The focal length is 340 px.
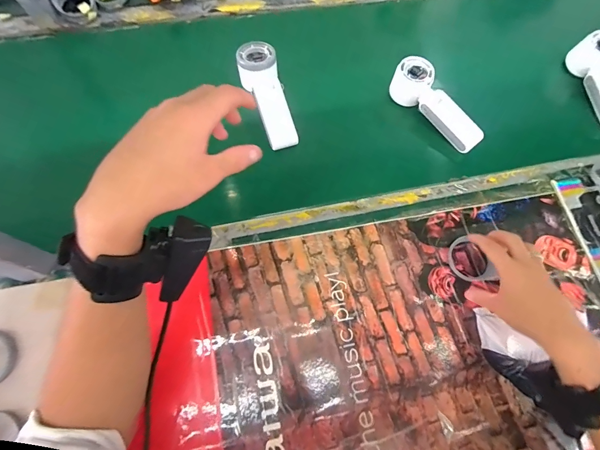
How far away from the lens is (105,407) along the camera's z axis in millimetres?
290

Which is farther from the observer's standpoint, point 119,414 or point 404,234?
point 404,234

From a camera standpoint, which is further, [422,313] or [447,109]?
[447,109]

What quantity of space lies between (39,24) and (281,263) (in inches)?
22.89

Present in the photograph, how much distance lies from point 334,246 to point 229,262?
136 mm

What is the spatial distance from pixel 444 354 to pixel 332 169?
309 millimetres

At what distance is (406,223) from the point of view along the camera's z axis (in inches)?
17.77

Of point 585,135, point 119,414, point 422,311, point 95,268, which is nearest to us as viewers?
point 95,268

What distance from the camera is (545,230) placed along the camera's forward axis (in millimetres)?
454

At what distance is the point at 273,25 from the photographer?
613 mm

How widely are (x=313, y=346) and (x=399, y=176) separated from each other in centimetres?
31.3

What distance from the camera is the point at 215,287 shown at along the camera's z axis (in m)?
0.41

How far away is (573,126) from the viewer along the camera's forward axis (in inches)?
22.94

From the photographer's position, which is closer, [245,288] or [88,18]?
[245,288]

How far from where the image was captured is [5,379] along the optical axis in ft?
1.21

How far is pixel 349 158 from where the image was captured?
54.3 centimetres

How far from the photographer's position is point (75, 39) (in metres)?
0.61

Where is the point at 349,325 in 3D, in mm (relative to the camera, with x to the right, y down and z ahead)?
(60, 121, 405)

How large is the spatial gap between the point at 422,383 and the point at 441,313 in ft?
0.28

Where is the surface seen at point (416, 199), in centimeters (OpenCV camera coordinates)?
(16.5, -3.6, 47.2)

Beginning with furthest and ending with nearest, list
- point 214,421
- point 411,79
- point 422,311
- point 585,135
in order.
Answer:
point 585,135, point 411,79, point 422,311, point 214,421

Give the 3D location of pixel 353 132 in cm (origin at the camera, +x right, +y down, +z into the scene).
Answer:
(8.5, -14.8, 53.2)

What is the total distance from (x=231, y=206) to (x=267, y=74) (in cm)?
20.3
